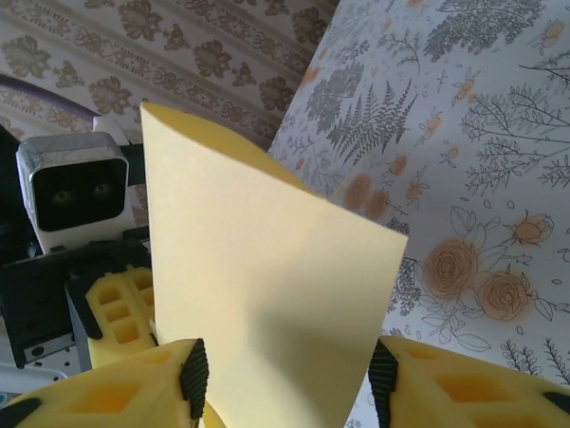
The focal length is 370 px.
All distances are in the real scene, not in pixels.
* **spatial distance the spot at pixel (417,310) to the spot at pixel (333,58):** 44.3 centimetres.
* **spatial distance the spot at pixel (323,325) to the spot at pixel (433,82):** 30.2 centimetres.
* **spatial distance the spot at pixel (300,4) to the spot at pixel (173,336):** 70.3 centimetres.
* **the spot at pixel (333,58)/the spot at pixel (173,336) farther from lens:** The spot at pixel (333,58).
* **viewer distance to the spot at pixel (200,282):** 11.8 centimetres.
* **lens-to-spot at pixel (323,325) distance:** 8.7 centimetres.
